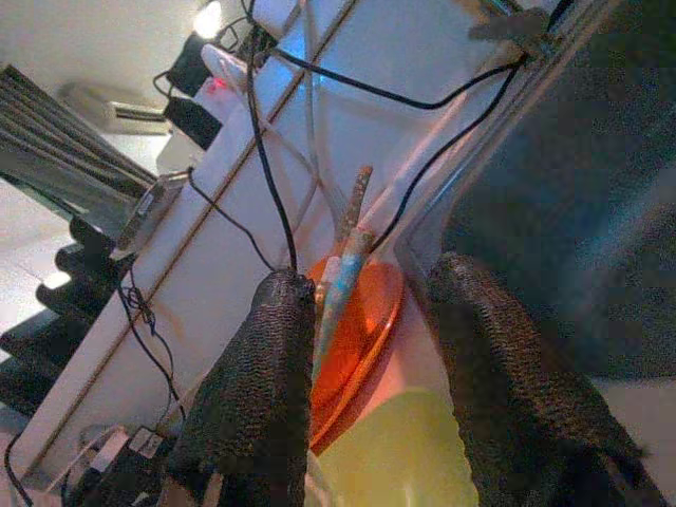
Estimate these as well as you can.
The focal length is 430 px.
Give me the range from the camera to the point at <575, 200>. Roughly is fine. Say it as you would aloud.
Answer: Forty-two centimetres.
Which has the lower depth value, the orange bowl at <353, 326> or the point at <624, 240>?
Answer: The orange bowl at <353, 326>.
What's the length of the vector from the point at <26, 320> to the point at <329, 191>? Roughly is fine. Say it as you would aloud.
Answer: Fifty-three centimetres.
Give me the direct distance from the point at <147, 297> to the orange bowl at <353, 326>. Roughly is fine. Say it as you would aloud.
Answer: Thirty-three centimetres.
